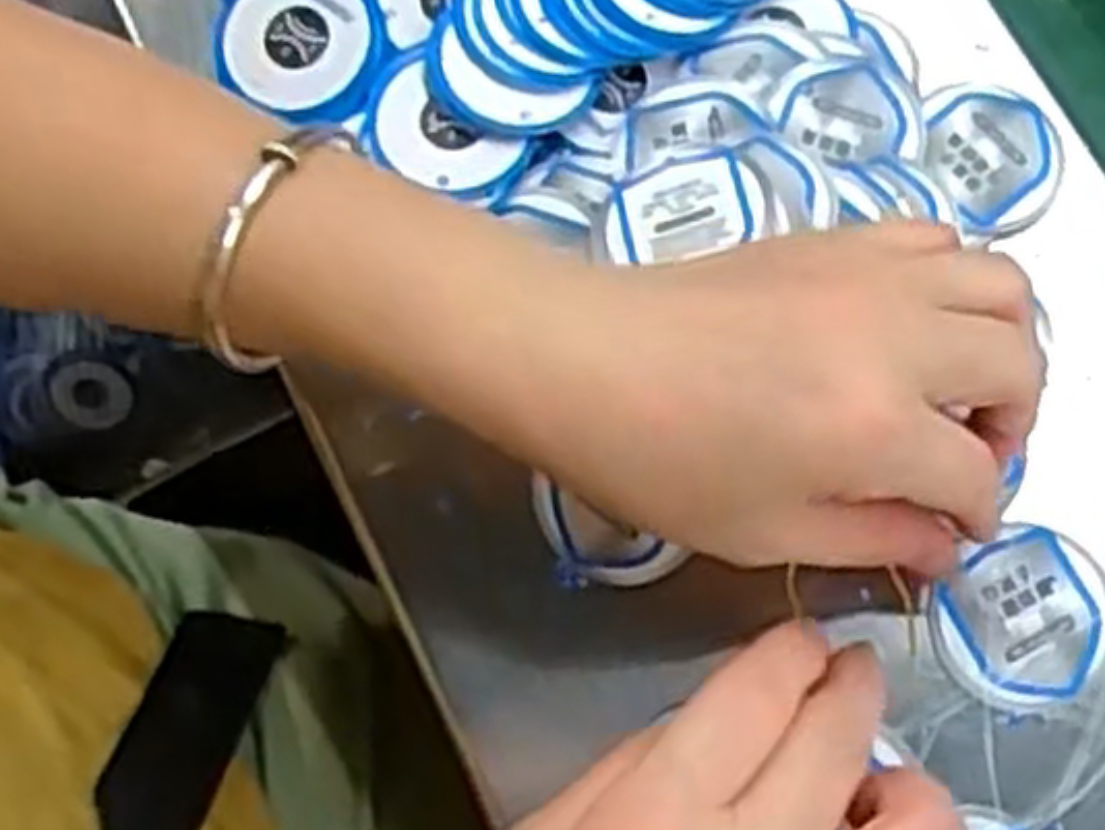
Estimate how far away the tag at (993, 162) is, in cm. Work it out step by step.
Opposite edges: (990, 86), (990, 241)
Actual span: about 4.5 cm
Span in pixels = 241 - 86 = 155 px
Focal length: about 1510 px
Distance from the camera = focal length * actual span / span in pixels = 1510 * 4.5 / 155 = 43.8 cm
